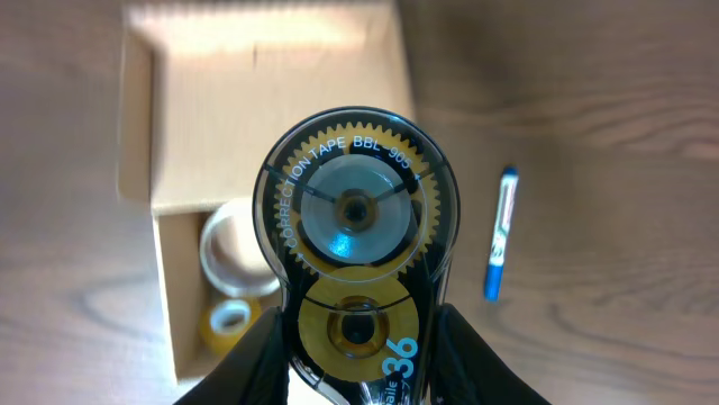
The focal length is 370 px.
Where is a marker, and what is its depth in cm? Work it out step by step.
Position in the image: (508, 183)
Endpoints: (489, 301), (511, 166)
Apparent size = √((511 − 489)² + (301 − 166)²) = 137 px
Actual size ≈ 14.5 cm
Distance = focal length × actual size / apparent size = 370 × 14.5 / 137 = 39.2 cm
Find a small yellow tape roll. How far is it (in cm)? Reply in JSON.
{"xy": [230, 316], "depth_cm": 32.8}
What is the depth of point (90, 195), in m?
0.356
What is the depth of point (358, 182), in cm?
8.5
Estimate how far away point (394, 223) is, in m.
0.085
